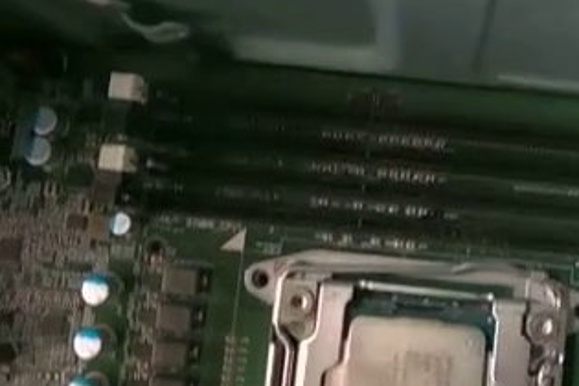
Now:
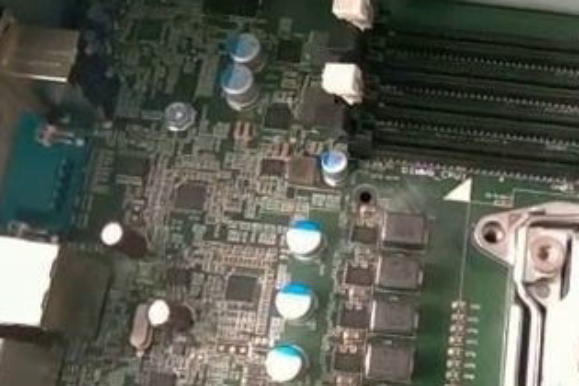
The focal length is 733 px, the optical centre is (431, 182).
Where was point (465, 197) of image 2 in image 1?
[240, 246]
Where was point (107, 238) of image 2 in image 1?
out of view
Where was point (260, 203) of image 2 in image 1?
[67, 253]
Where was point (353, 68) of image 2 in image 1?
[124, 150]
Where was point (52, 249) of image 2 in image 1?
out of view
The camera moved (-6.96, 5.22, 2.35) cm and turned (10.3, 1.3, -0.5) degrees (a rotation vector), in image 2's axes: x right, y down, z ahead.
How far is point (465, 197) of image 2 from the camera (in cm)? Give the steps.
In image 1: (240, 246)
Lens distortion: small
With the camera's turn undone = (240, 246) rotated by (-10.3, -1.3, 0.5) degrees = (214, 381)
Disparity in x = 214 - 465 = -251 px
Pixels from centre = 214 - 431 = -217 px
Depth = (focal length · move right - pixels from centre · move ahead) / disparity = (733 · (-6.96) - (-217) · 2.35) / (-251) = (-5101.68 - (-509.95)) / (-251) = -4591.73 / (-251) = 18.3 cm
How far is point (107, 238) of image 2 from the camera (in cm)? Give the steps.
In image 1: out of view, so can't triangulate
Depth by eye ≈ 16.4 cm
